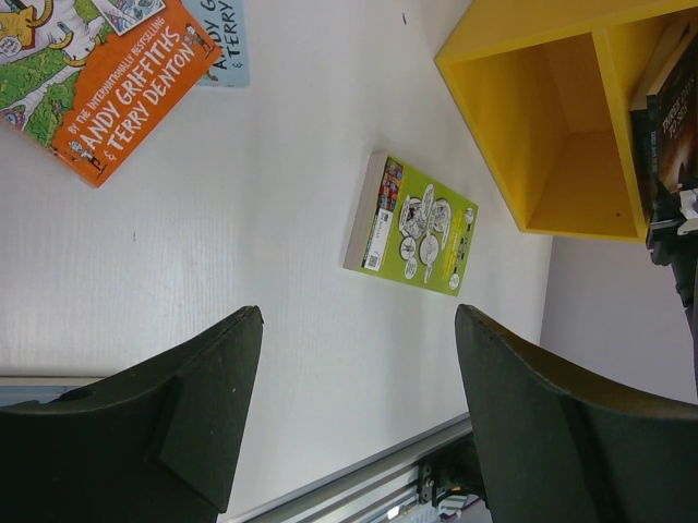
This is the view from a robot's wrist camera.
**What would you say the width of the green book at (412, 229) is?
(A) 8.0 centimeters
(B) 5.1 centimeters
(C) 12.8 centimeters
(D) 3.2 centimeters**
(C)

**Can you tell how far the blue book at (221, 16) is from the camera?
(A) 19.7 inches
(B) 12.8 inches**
(B)

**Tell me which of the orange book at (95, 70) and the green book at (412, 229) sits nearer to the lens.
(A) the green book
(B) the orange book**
(B)

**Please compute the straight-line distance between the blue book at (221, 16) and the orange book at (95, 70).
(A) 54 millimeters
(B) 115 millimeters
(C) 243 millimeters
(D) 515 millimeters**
(B)

